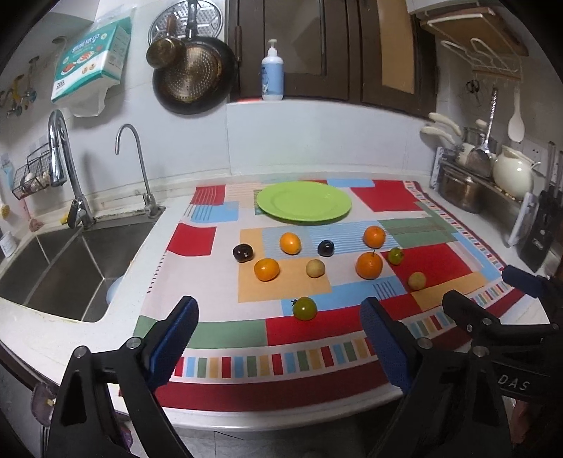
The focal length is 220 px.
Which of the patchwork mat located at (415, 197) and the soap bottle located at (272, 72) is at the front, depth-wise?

Pretty sure it's the soap bottle.

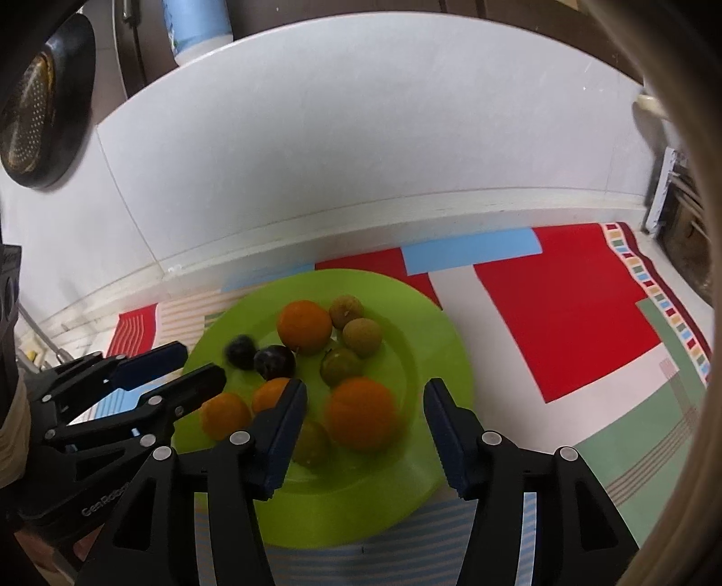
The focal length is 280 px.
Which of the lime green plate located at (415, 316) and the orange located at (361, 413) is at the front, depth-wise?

Pretty sure it's the orange.

